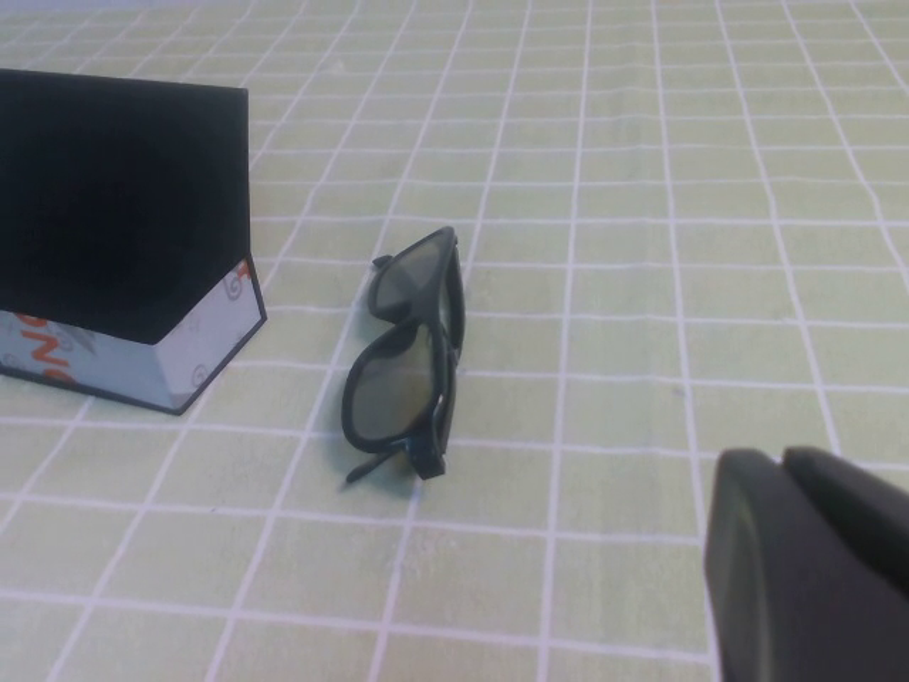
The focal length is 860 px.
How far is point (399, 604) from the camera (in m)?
0.278
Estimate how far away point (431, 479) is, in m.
0.319
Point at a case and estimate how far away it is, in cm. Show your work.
Pixel: (120, 213)
Edges: (133, 80), (133, 404)
Apparent size = 404 - 80 = 324 px
Actual size ≈ 13.7 cm
Depth = focal length · actual size / apparent size = 860 · 13.7 / 324 = 36.4 cm
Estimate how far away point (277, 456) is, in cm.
33.2
